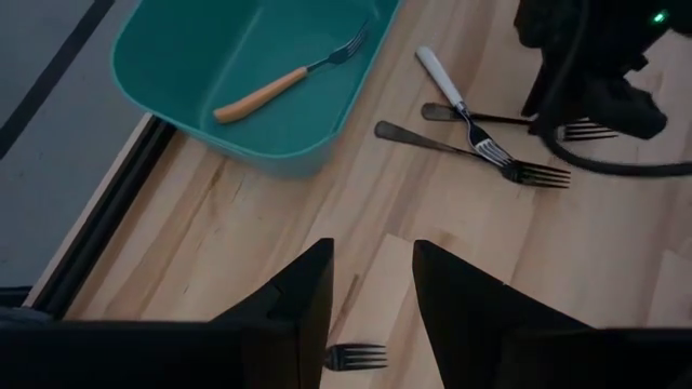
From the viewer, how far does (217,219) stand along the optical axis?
358mm

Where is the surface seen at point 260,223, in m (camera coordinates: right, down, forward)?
(-0.090, 0.026, 0.358)

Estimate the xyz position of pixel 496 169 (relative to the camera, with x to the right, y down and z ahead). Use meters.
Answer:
(0.161, -0.031, 0.379)

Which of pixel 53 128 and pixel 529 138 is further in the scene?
pixel 53 128

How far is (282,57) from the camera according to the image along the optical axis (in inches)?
15.62

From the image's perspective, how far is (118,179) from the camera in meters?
0.35

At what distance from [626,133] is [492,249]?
153 mm

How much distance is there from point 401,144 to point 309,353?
1.088 feet

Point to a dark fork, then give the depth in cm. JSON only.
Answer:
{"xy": [355, 354], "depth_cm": 33.1}

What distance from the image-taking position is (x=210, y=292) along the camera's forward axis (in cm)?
34.1

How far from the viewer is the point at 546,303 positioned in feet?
1.15

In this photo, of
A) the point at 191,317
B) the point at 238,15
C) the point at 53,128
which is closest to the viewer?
the point at 191,317

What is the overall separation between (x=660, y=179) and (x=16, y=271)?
1635 millimetres

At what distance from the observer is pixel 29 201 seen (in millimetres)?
1189

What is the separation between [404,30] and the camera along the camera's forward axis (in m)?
0.41

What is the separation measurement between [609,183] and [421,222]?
0.705 ft

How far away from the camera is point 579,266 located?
35.8 centimetres
